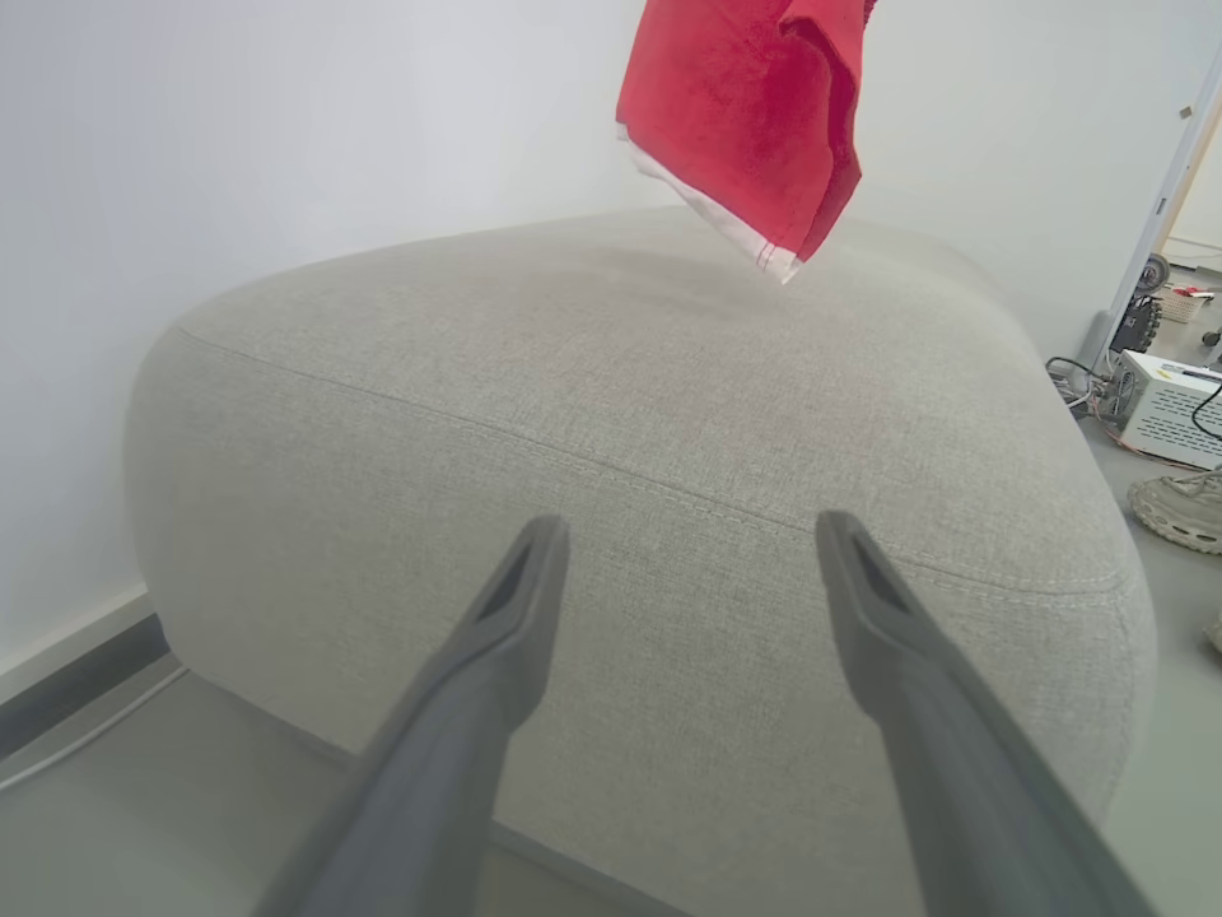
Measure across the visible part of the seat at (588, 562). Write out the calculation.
Real size ≈ 49.1 cm
Endpoints: (140, 562), (1141, 562)
Size in the image = 1141 - 140 = 1001 px
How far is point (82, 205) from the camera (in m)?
0.367
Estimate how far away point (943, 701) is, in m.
0.068
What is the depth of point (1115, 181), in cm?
122.1
